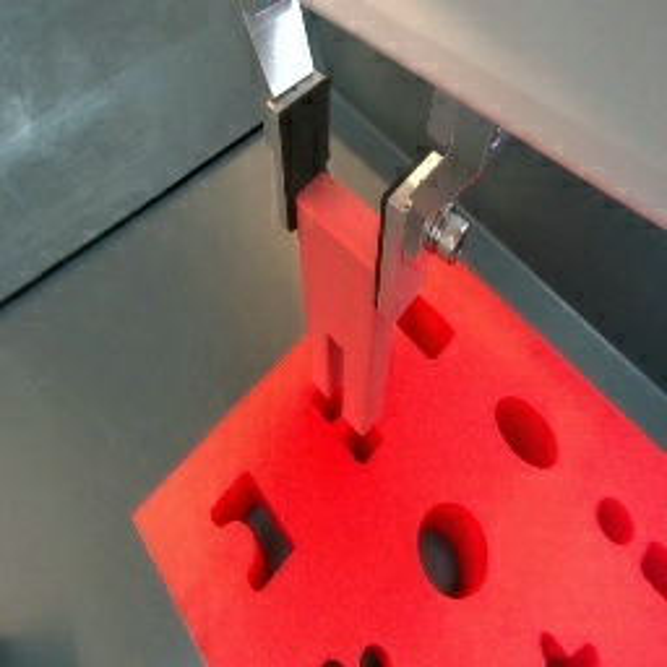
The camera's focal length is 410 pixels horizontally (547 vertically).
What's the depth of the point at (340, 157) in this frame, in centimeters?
39.3cm
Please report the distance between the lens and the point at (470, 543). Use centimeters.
22.0cm
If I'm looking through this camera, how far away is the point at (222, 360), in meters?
0.302m
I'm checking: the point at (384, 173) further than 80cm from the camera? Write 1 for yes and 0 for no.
0
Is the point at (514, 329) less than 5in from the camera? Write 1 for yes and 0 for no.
0
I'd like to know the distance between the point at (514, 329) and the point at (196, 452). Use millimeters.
200mm
